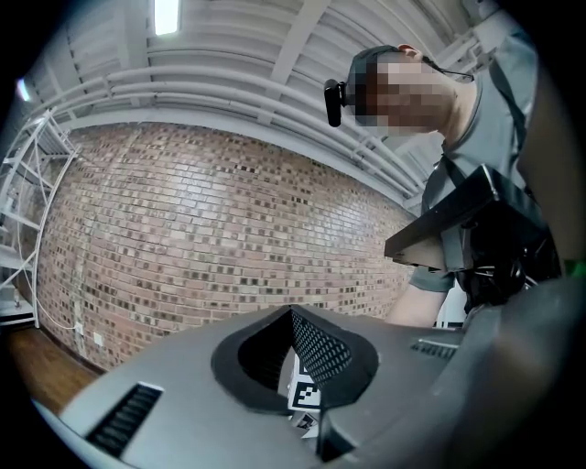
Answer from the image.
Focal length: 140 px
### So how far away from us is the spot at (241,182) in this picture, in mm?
1158 mm

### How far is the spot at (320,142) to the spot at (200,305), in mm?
2128 mm

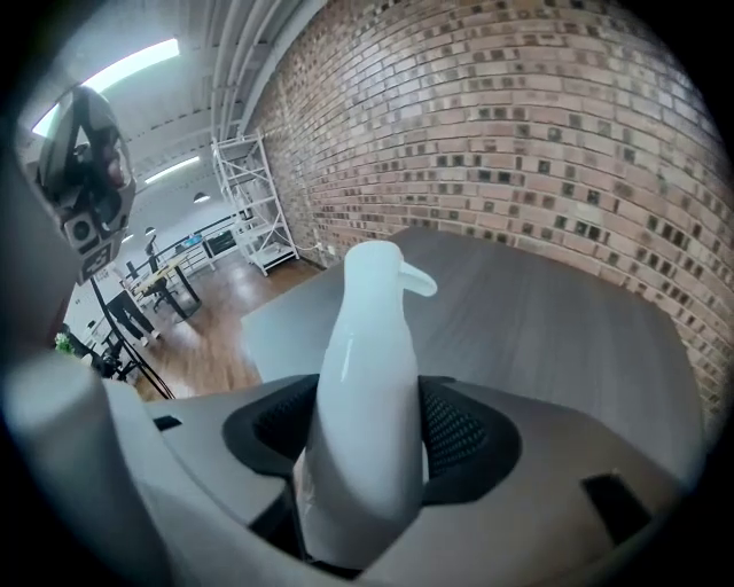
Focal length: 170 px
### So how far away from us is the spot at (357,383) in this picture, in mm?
73 mm

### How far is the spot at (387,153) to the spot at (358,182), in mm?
304 mm

